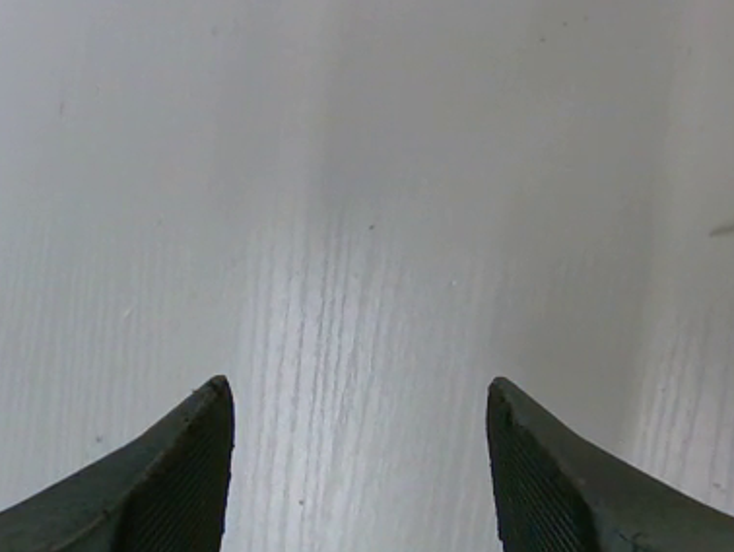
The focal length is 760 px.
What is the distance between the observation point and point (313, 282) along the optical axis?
0.809 feet

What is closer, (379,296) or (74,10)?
(379,296)

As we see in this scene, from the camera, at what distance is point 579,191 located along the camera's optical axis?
0.223 metres

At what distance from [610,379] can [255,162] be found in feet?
0.431

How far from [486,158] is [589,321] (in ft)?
0.189

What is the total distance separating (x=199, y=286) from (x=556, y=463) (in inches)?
7.14

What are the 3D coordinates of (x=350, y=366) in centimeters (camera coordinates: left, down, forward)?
(0.5, 2.9, 24.3)

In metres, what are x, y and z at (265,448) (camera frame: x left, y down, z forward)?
(0.034, 0.057, 0.252)

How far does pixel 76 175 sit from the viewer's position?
0.273 m

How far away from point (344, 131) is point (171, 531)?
16.7 centimetres

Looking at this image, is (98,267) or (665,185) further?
(98,267)

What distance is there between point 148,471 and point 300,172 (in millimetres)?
163

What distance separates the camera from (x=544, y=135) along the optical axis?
0.741 ft

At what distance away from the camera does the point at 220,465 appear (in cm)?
13.0

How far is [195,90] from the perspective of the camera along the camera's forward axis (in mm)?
259

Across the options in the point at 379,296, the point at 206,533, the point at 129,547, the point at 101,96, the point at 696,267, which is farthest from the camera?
the point at 101,96

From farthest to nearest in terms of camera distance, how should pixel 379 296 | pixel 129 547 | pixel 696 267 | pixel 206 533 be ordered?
pixel 379 296
pixel 696 267
pixel 206 533
pixel 129 547

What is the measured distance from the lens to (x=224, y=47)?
256 millimetres

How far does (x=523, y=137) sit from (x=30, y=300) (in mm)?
185

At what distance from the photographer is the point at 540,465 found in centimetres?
10.0

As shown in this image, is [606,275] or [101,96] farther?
[101,96]

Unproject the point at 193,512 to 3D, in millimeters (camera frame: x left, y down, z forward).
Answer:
(25, 34, 109)

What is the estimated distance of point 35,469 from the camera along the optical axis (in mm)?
278
